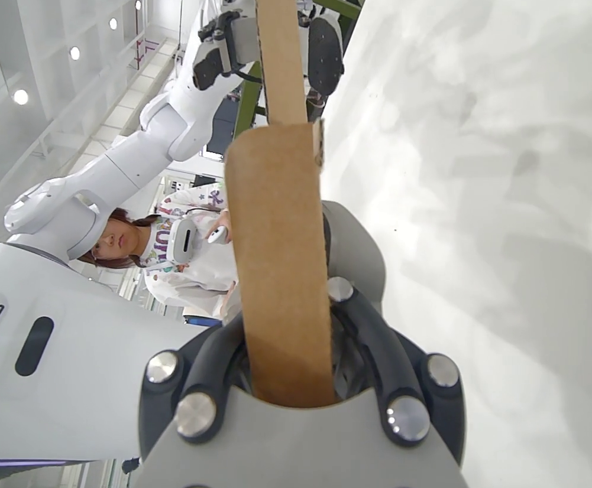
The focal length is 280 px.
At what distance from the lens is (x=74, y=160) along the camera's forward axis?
5.505 metres

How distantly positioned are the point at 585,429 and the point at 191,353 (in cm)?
21.1

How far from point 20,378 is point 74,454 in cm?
12.9

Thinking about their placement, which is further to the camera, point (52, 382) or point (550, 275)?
point (52, 382)

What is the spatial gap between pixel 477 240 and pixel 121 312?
48.5 cm

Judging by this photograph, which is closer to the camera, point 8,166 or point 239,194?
point 239,194

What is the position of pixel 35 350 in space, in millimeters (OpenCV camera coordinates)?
(-312, 127, 342)

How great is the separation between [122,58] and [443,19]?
796.1 cm

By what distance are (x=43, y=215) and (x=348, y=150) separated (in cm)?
52.4

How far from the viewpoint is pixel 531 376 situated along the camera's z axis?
17.1 cm

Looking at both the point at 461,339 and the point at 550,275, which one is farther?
the point at 461,339

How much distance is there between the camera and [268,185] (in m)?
0.069

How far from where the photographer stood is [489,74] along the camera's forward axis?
0.212 metres

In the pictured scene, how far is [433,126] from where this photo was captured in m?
0.278

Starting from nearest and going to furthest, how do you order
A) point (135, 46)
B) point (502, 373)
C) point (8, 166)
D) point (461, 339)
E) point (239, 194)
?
point (239, 194), point (502, 373), point (461, 339), point (8, 166), point (135, 46)

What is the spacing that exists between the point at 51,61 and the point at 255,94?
5921 millimetres

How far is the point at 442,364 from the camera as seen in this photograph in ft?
0.230

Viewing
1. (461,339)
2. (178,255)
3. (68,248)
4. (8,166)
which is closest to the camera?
(461,339)

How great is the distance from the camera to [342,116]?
1.713ft

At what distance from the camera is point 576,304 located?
149 millimetres

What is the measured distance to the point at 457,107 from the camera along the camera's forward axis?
0.246 metres

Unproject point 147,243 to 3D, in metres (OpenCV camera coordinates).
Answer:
(-0.508, -0.002, 0.978)

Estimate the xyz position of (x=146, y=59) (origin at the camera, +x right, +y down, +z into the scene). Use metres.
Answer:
(-3.457, -4.209, 6.127)
